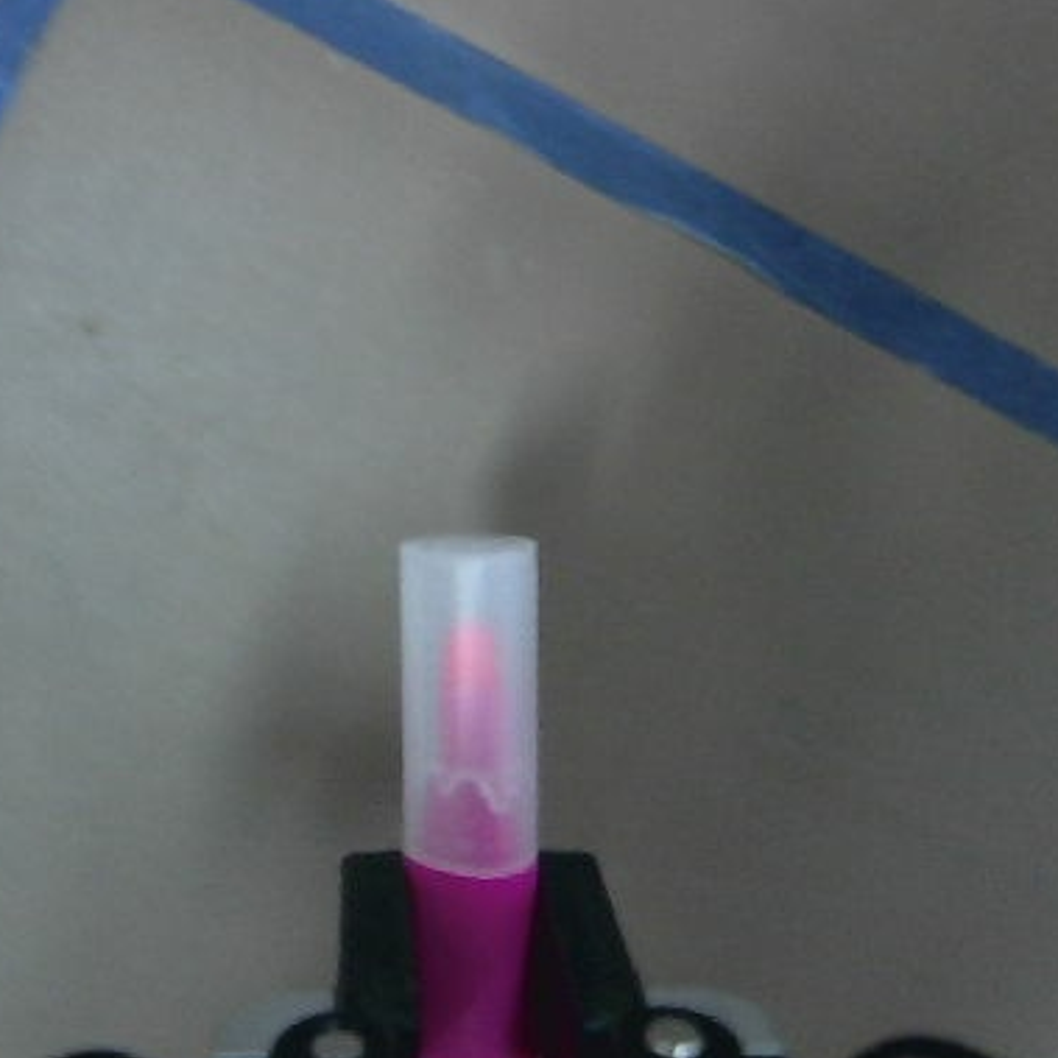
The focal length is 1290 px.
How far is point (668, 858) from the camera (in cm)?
21.0
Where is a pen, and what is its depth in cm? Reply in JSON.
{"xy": [467, 584], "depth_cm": 14.7}
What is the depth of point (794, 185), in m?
0.194
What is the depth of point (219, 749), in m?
0.206
